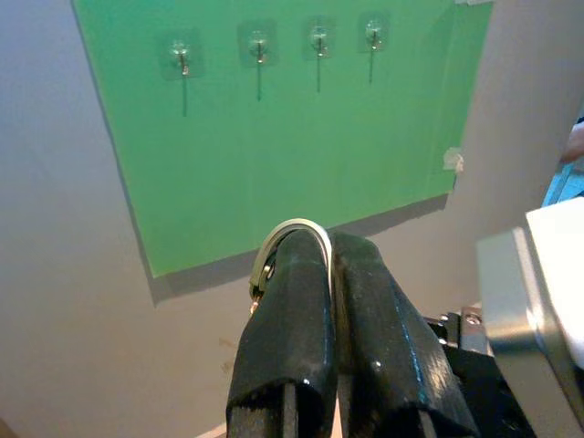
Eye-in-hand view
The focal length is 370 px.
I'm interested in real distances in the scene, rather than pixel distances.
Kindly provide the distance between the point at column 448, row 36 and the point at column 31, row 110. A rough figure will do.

0.57 metres.

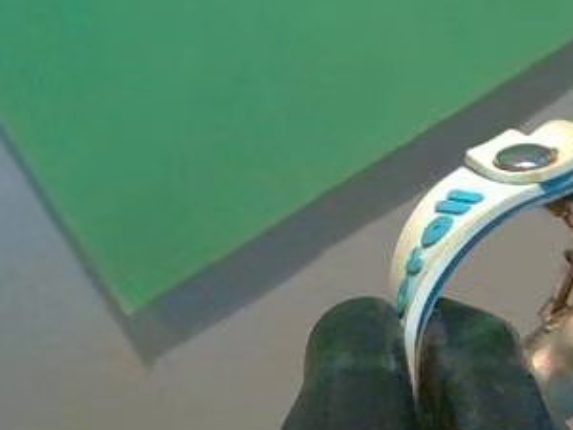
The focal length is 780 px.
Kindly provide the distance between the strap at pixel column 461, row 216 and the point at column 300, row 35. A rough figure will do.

0.46 metres.

